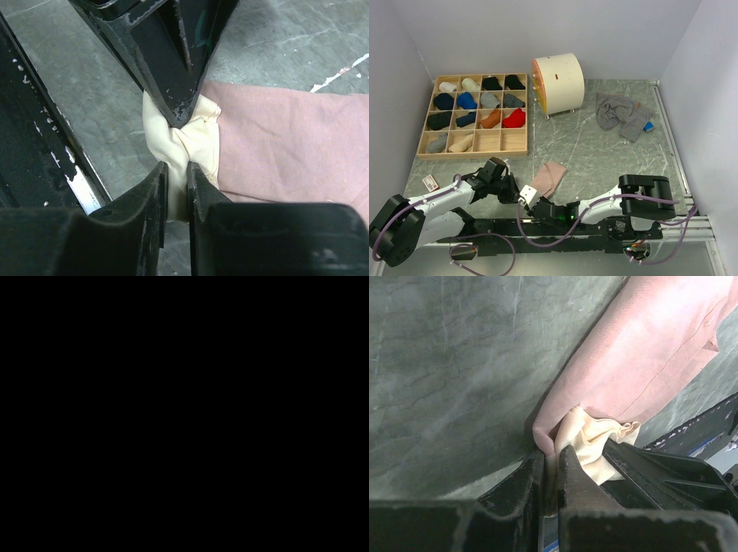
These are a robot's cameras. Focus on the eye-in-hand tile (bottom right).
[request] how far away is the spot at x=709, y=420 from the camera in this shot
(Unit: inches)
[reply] approximately 12.2 inches
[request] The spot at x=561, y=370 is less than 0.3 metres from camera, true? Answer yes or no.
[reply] yes
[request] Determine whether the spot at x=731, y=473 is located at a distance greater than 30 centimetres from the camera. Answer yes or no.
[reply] no
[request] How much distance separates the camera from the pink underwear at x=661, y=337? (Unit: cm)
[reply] approximately 14.7 centimetres
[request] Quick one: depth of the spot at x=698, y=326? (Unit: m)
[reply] approximately 0.163 metres
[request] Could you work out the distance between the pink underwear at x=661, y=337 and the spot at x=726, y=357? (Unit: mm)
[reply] approximately 126 millimetres
